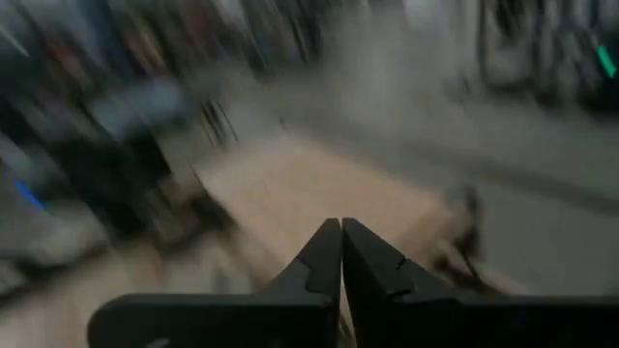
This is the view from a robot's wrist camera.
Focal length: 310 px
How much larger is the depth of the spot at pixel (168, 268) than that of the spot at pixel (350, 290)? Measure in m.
0.490

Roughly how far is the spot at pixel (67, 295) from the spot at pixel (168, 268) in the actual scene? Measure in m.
0.199

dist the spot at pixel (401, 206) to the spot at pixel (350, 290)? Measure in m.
0.291

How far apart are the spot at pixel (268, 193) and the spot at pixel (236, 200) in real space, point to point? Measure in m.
0.048

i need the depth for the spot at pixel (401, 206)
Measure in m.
0.363

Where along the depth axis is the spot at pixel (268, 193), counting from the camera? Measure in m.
0.443

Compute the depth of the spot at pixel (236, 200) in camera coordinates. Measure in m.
0.448

